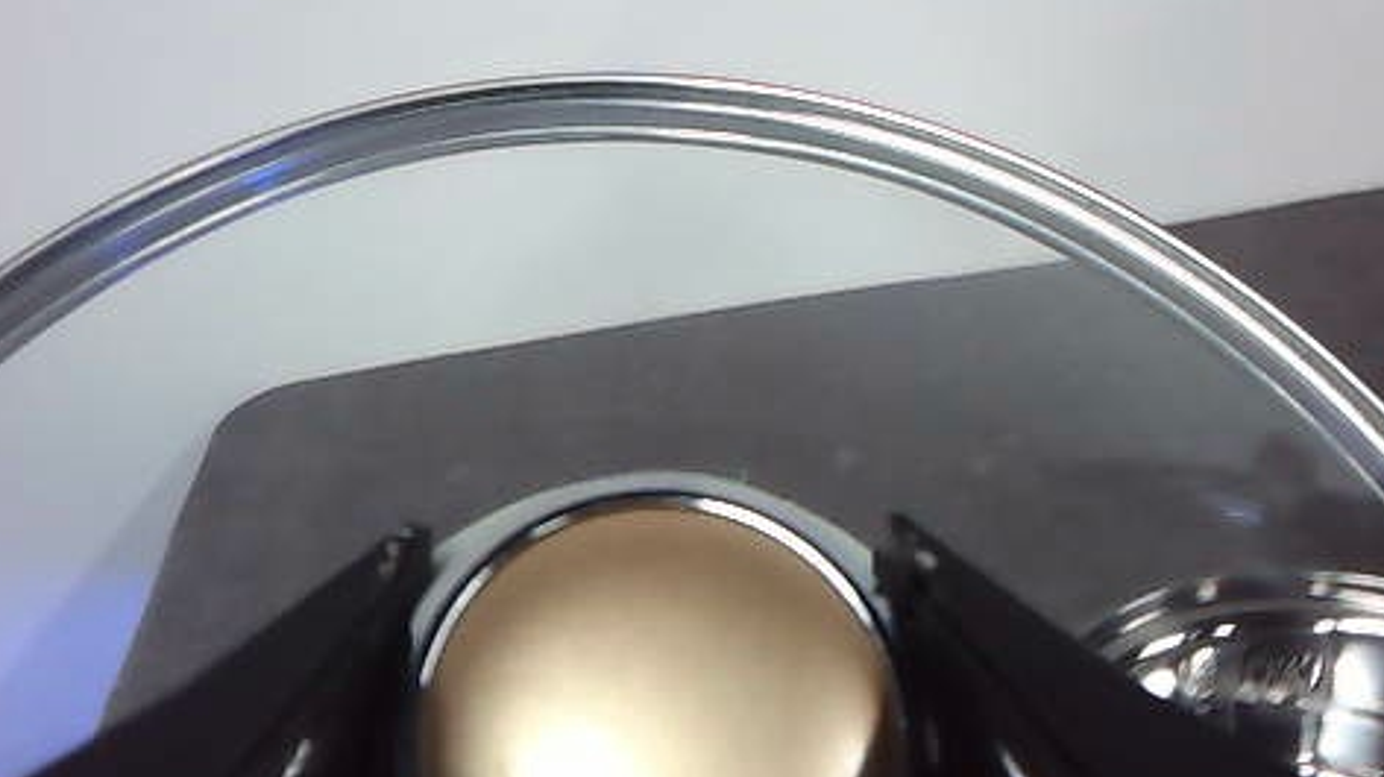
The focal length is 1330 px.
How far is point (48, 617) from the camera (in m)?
0.83
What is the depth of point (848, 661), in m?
0.10
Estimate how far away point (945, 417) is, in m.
0.81
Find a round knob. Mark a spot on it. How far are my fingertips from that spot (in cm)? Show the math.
Where the fingertips would meet: at (654, 563), depth ~ 13.3 cm
Round knob: at (664, 755), depth ~ 10.0 cm
Forward = object depth - fingertip depth = 10.0 - 13.3 = -3.3 cm
Right of the fingertips ~ 0.1 cm
Down from the fingertips ~ 0.8 cm
Total distance = sqrt(forward**2 + right**2 + down**2) = sqrt((-3.3)**2 + 0.1**2 + 0.8**2) = 3.4 cm
